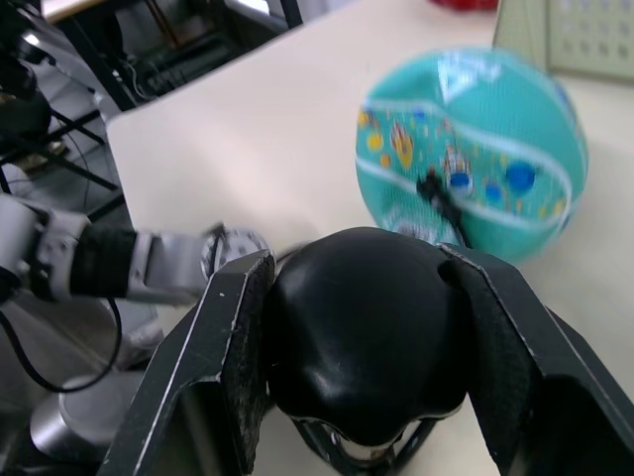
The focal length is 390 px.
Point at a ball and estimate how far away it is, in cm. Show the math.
Location: (472, 150)
Endpoints: (357, 120), (586, 177)
Span in the image = √((586 - 357)² + (177 - 120)²) = 236 px
True span ≈ 17.3 cm
Distance = focal length × true span / span in the image = 390 × 17.3 / 236 = 28.6 cm
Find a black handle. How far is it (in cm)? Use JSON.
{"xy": [363, 338], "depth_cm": 7.1}
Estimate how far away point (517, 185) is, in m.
0.251
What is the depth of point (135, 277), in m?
0.305
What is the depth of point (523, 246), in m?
0.263
